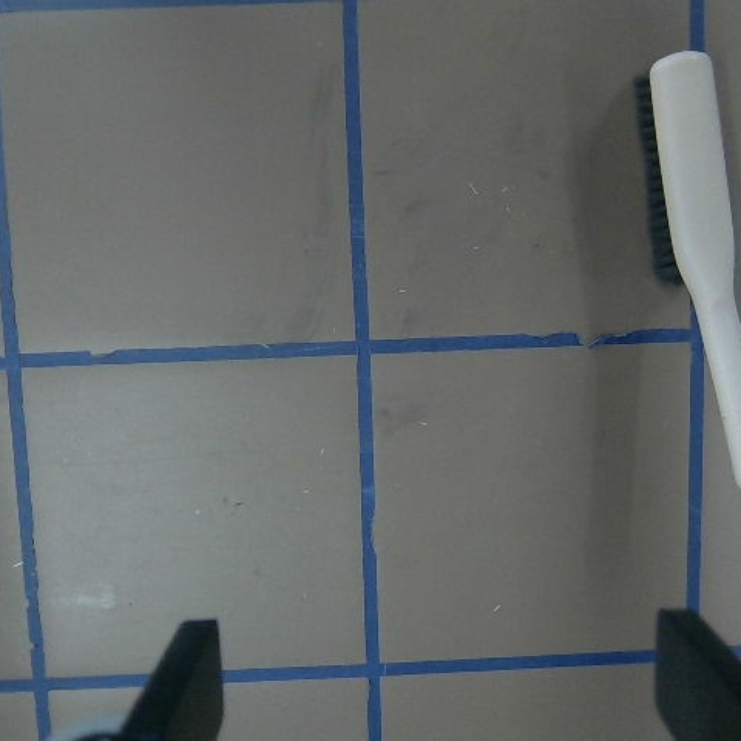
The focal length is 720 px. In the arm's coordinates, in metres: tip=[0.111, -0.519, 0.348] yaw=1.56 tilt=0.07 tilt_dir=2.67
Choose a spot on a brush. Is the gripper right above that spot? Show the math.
Brush: pixel (690, 224)
Going straight down, the gripper lands at: (386, 434)
Gap right in the picture ≈ 0.193 m
Gap up in the picture ≈ 0.134 m
Picture right, in the arm's axes = (cos(yaw), sin(yaw)) = (cos(1.56), sin(1.56)) = (0.011, 1.000)
Picture up, in the arm's axes = (-sin(yaw), cos(yaw)) = (-1.000, 0.011)
Move = gap right × picture right + gap up × picture up = 0.193 × (0.011, 1.000) + 0.134 × (-1.000, 0.011) = (-0.132, 0.194) m
New position = tip + move = (0.111, -0.519) + (-0.132, 0.194) = (-0.021, -0.325) m
Length of the move = √((-0.132)² + 0.194²) = 0.235 m
Lined up (within 0.02 m)? 0.235 ≥ 0.02, so no
